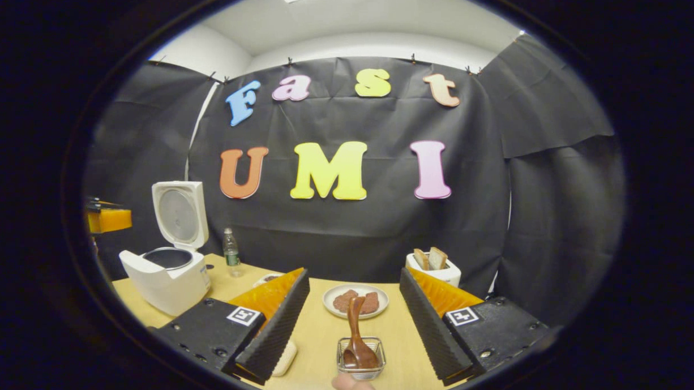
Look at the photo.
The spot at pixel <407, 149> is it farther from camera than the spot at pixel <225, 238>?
yes
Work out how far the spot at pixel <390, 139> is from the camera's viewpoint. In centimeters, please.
approximately 79.9 cm
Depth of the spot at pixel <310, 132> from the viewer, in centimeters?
approximately 85.9 cm
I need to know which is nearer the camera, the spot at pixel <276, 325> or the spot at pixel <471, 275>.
the spot at pixel <276, 325>
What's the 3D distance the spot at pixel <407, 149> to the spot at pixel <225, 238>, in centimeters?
approximately 88.2 cm
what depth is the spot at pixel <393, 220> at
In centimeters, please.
approximately 75.1 cm
